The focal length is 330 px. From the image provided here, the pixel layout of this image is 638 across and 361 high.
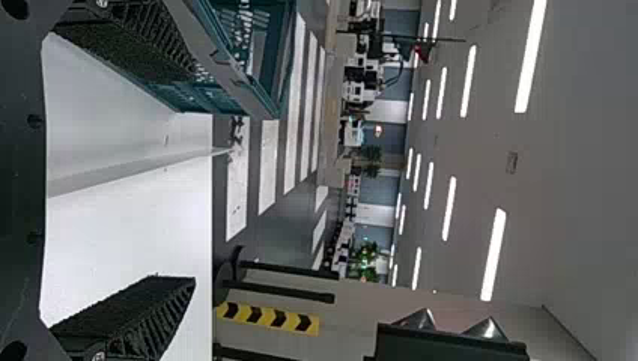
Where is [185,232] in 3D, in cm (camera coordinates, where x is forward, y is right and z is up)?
(54.8, -22.5, -9.0)

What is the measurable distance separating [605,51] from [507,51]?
2.00m

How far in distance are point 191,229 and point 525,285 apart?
3.58 m

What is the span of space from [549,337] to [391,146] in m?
11.57

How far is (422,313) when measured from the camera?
1841mm

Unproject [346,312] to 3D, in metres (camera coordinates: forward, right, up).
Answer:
(2.593, 0.220, -1.062)

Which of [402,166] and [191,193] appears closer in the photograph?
[191,193]

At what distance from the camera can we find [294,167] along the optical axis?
4619mm

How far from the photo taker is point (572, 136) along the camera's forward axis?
2.71 m

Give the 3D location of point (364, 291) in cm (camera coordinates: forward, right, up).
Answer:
(294.0, 41.2, -101.3)

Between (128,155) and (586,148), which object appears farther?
(586,148)

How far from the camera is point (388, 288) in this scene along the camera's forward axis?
303.0cm

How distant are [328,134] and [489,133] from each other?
3.25 m

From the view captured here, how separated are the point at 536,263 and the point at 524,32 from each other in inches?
106.92

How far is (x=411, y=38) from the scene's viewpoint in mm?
5994

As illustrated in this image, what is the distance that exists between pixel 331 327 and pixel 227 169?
140.4 cm

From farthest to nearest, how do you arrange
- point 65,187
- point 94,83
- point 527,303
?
point 527,303
point 94,83
point 65,187

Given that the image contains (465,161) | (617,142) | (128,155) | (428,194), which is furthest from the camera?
(428,194)

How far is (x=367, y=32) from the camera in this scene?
787.0 centimetres

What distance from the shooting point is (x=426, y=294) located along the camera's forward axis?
9.692ft

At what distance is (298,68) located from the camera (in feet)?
14.04

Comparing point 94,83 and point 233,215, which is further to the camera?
point 233,215

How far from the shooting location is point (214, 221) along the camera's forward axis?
7.610 ft
